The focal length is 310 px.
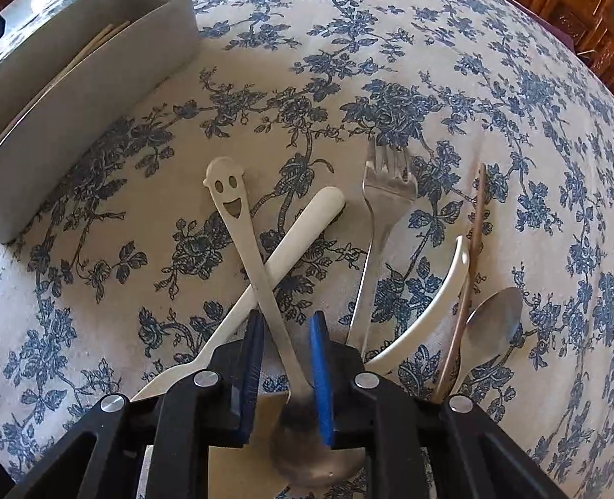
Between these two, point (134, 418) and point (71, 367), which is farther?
point (71, 367)

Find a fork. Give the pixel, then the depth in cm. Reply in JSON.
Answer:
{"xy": [382, 209], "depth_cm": 13.7}

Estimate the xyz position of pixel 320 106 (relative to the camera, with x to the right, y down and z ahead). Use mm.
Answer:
(9, -85, 169)

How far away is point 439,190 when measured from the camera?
0.160 meters

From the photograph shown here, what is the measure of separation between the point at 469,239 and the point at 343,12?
0.717 ft

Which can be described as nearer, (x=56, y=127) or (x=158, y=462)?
(x=158, y=462)

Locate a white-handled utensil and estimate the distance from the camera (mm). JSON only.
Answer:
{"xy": [289, 244], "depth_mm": 135}

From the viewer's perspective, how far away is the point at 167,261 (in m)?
0.134

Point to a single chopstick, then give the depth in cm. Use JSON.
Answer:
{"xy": [471, 258], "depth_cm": 14.8}

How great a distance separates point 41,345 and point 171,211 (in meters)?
0.107

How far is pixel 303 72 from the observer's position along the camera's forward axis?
178mm

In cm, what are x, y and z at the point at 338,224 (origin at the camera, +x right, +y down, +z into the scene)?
(1.5, -1.2, 14.8)

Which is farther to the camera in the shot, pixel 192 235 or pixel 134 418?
pixel 192 235

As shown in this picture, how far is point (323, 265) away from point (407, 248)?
0.044 metres

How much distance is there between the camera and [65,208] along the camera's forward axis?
137mm

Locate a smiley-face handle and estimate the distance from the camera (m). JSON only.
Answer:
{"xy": [262, 278], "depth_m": 0.132}

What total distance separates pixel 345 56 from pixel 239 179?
12.8 centimetres

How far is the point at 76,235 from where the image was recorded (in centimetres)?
13.3

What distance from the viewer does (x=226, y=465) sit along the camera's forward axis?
91mm

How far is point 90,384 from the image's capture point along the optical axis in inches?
4.38

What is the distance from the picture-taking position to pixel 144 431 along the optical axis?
61 millimetres
